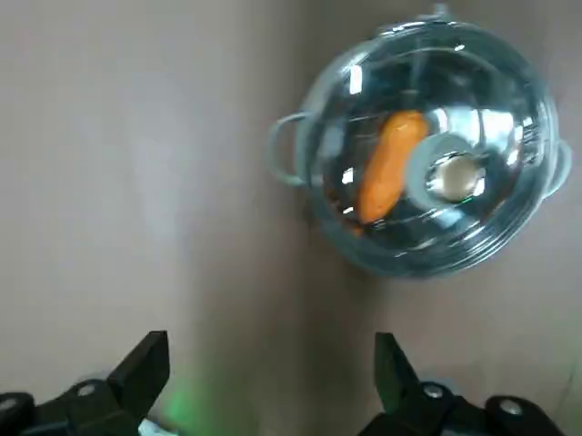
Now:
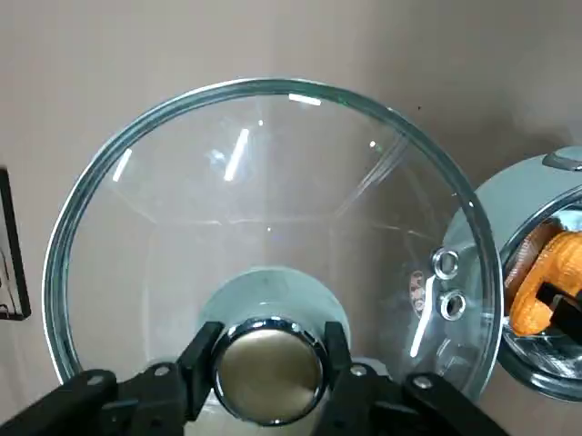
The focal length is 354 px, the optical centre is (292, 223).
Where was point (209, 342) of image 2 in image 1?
on the gripper
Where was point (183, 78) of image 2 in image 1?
out of view
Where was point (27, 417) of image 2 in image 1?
on the gripper
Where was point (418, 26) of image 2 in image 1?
out of view
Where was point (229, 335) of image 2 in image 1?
moved
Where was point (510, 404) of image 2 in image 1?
[377, 307]
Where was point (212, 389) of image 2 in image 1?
on the gripper
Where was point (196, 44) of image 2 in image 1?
out of view
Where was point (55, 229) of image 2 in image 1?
out of view
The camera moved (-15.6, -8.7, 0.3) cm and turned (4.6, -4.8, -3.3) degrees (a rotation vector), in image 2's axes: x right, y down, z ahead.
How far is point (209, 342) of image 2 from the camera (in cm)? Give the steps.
Same point in image 1: it moves with the camera, so can't triangulate
Depth by eye: about 12.8 cm
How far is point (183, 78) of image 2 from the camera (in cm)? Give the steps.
Same point in image 1: out of view, so can't triangulate
Depth by eye: about 42.3 cm
